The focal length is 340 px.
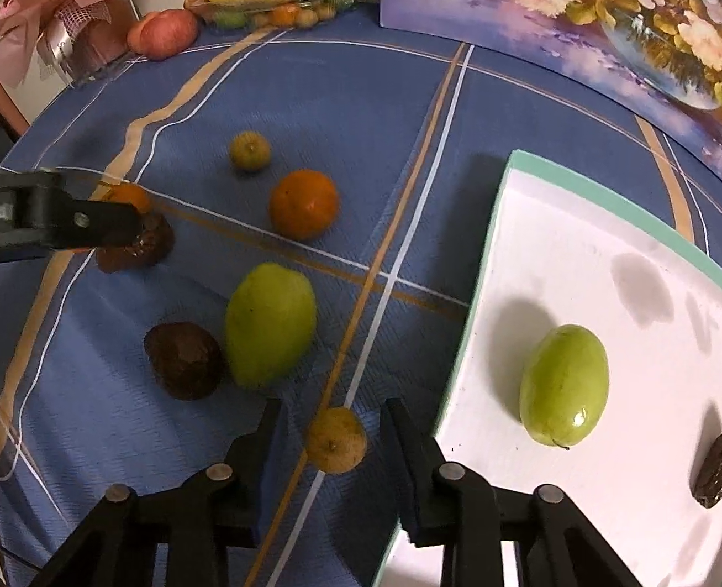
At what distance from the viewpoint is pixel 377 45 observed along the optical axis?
26.3cm

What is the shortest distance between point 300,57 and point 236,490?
328 millimetres

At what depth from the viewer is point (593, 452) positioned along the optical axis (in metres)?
0.124

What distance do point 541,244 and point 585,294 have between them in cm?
3.7

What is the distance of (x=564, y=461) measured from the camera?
12.4 centimetres

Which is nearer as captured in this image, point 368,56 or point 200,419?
point 200,419

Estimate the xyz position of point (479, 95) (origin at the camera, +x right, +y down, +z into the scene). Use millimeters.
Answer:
(95, -155, 222)

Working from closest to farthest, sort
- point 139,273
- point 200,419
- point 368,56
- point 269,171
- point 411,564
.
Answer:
1. point 411,564
2. point 200,419
3. point 139,273
4. point 269,171
5. point 368,56

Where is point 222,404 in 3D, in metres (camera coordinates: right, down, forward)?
(-0.063, 0.051, 0.141)

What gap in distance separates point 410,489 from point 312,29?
0.413 meters

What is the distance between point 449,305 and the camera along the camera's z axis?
0.521ft

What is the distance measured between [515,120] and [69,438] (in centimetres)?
36.4

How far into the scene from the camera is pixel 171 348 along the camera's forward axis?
12.5 cm

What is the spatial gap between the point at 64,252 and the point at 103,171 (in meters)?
0.079

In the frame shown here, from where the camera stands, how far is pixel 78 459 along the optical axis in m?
0.125

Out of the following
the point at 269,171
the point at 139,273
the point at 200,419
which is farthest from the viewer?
the point at 269,171

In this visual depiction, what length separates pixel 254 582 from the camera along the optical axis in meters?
0.105

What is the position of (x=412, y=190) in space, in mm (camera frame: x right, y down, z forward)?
(30, -58, 185)

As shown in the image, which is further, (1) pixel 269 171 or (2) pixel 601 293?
(1) pixel 269 171

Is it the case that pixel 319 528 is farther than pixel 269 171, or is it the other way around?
pixel 269 171

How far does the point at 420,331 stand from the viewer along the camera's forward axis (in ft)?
0.505

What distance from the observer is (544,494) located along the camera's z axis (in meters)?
0.061

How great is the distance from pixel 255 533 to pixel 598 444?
0.519ft
